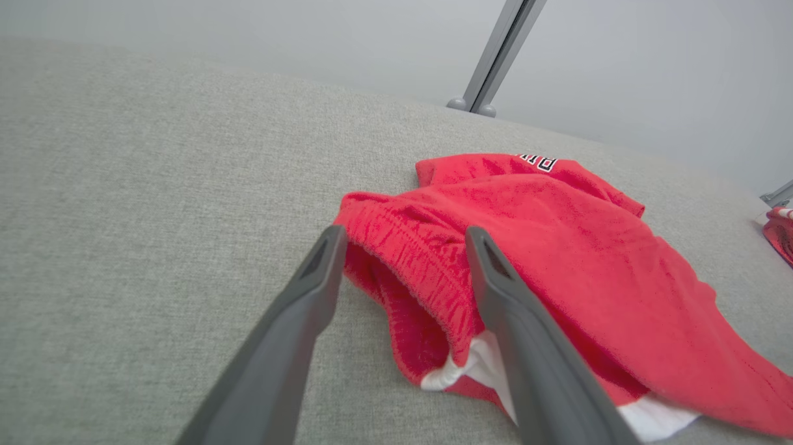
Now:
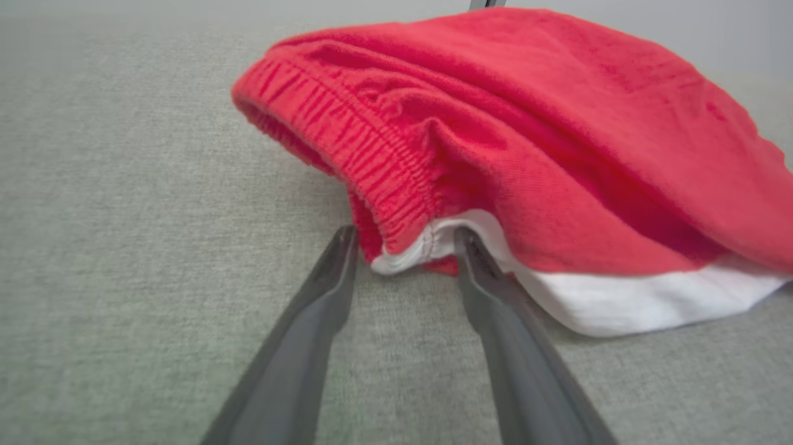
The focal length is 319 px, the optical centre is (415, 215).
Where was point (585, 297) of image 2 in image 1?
hidden
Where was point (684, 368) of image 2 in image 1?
out of view
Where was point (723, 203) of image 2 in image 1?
[654, 357]
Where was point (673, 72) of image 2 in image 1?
[634, 237]
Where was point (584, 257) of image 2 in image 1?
hidden
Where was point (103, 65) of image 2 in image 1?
[146, 138]
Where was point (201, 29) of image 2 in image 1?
[236, 99]
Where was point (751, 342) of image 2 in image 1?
out of view
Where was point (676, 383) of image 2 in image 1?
out of view
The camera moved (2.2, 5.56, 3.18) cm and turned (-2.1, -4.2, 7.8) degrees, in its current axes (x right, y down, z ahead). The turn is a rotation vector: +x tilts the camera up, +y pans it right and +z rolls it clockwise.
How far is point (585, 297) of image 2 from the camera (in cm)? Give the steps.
Same point in image 1: hidden, so can't triangulate
Estimated depth ≈ 9.8 cm
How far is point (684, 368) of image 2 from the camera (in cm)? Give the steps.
Same point in image 1: out of view, so can't triangulate
Estimated depth ≈ 10.8 cm
